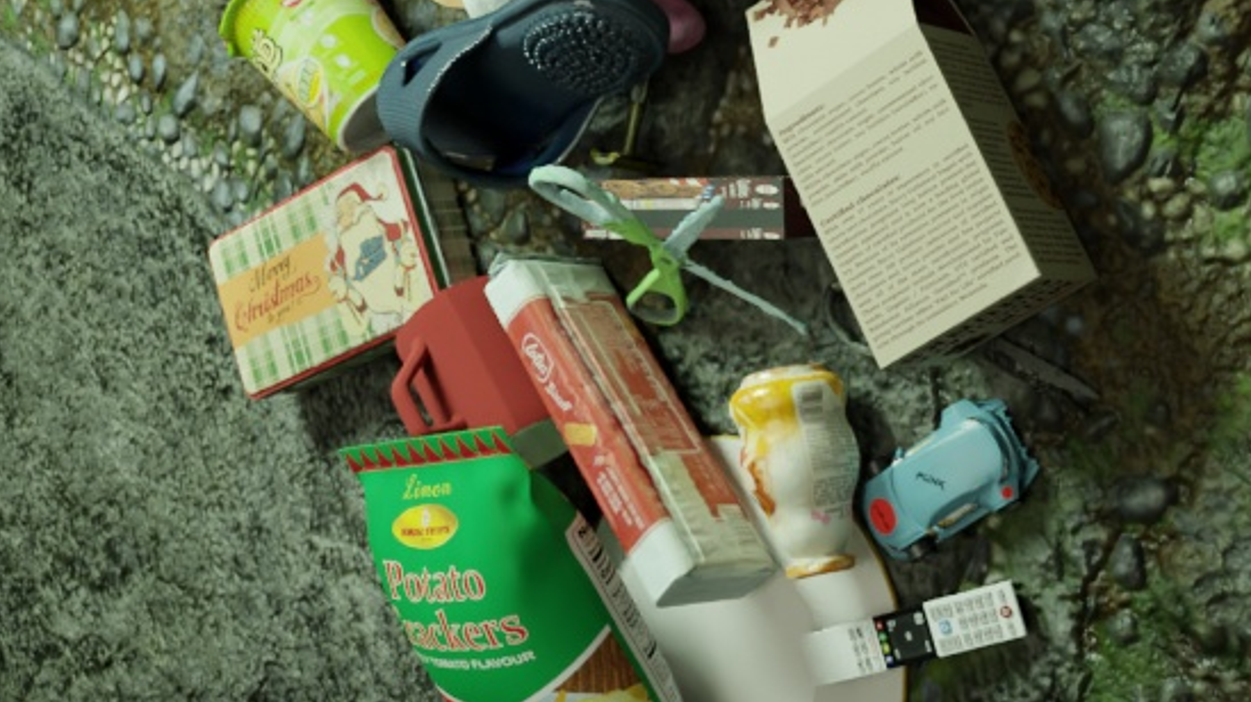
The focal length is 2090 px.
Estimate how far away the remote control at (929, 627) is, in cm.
107.4
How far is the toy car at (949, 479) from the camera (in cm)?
106.5
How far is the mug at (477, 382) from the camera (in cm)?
121.0
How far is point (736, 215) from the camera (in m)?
1.121
